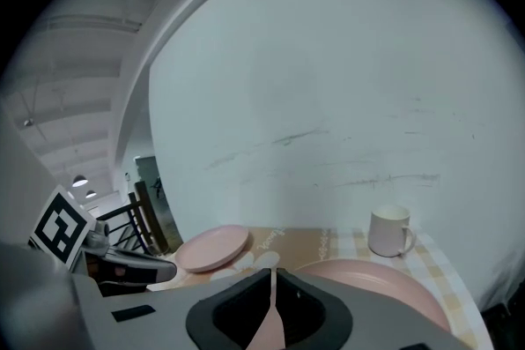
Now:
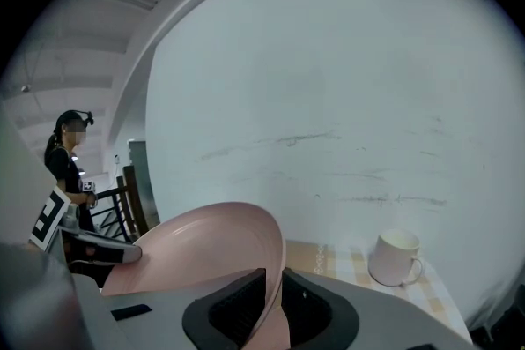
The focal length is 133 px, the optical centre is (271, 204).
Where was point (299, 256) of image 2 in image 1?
[305, 240]
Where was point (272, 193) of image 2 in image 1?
[276, 188]
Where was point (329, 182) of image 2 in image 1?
[323, 172]
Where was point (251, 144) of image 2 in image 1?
[252, 148]
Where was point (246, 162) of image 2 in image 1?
[250, 164]
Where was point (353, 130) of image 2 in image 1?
[338, 123]
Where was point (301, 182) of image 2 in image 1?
[300, 175]
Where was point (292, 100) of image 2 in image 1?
[281, 105]
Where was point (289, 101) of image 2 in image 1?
[279, 106]
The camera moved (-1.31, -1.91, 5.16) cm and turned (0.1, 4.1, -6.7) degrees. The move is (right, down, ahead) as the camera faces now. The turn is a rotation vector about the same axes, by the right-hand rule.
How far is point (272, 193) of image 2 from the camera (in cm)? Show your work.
Match in image 1: (276, 188)
Lens distortion: small
With the camera's turn undone = (276, 188) rotated by (-0.1, -4.1, 6.7) degrees = (268, 188)
Shift in y = 188 − 193 = -5 px, too small to triangulate
Depth ≈ 38.2 cm
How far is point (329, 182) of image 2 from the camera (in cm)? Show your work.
Match in image 1: (323, 172)
Lens distortion: small
With the camera's turn undone = (323, 172) rotated by (-0.1, -4.1, 6.7) degrees = (316, 179)
Shift in x = 316 − 329 = -13 px
Pixels from centre = 316 − 271 = 45 px
Depth = (focal length × move right − pixels from centre × move ahead) ÷ shift = (133 × (-1.31) − 45 × 5.16) ÷ (-13) = (-174.23 − 232.2) ÷ (-13) = -406.43 ÷ (-13) = 31.3 cm
